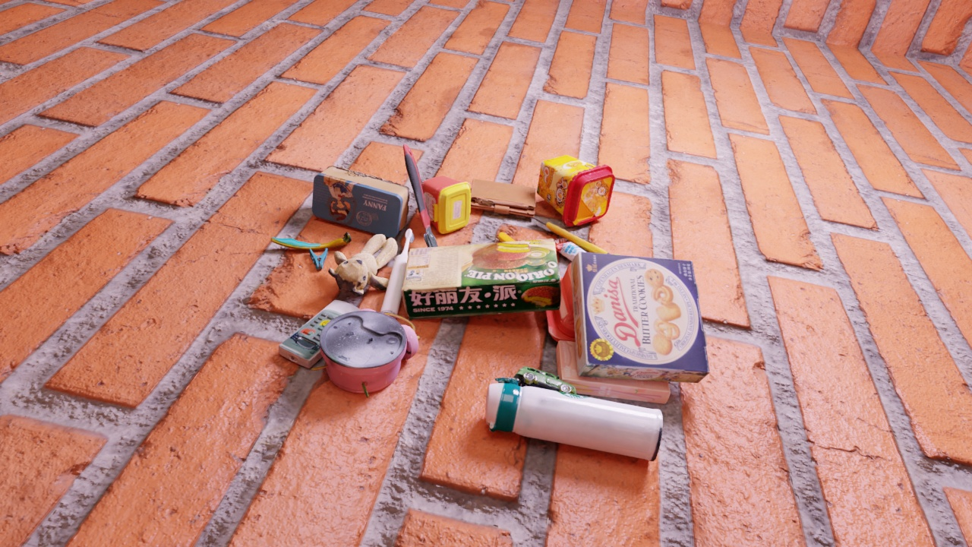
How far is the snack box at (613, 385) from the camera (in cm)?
101.3
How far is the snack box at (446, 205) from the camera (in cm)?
128.7
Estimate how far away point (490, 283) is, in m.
1.060
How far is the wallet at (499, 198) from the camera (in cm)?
138.5
